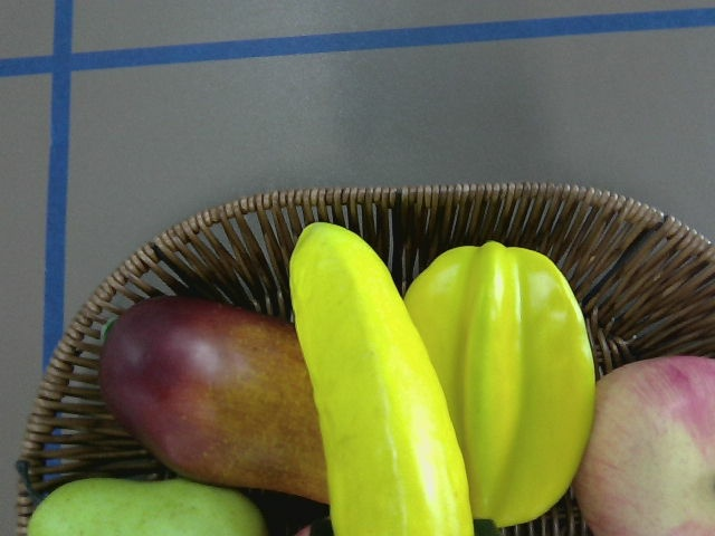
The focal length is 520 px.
### For this image, determine the depth of the spot at (59, 399). (in cm) Leave out the unit.
21.0

### Depth to the spot at (535, 295), please. (in cm) Leave out the unit.
18.8

### In the actual world, the spot at (87, 283) is how far from the spot at (211, 449)? (in cm) Leave out the unit.
12.5

### How far from the camera would you say the spot at (87, 283) is? (in cm) Leave out the unit.
25.7

### What's the range from the camera to the spot at (51, 271)? (in cm) Leave out the unit.
25.8

### Estimate how far from the lens the spot at (302, 394) is. (in cm) Leave out the unit.
18.3

### Which is further into the scene, the spot at (334, 338) or the spot at (211, 449)?
spot at (211, 449)

### Say how far the spot at (59, 399) is from the spot at (302, 394). (in cm) Leave out the unit.
10.6

